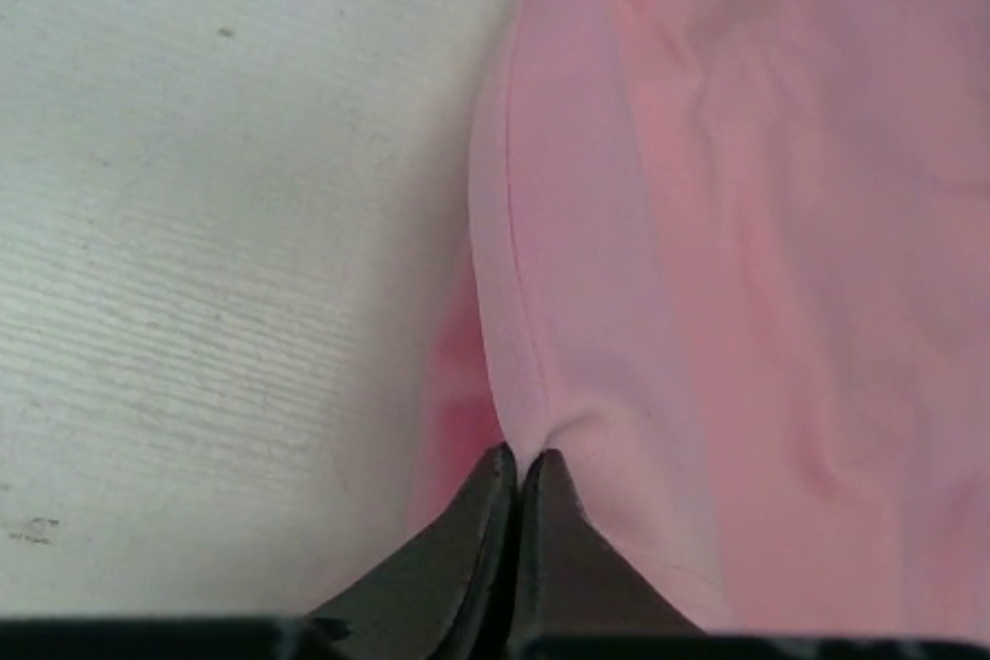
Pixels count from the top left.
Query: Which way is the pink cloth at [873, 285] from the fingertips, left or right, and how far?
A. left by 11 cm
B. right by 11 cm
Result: B
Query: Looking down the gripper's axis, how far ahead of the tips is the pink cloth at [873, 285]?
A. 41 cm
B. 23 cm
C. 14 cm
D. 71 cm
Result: C
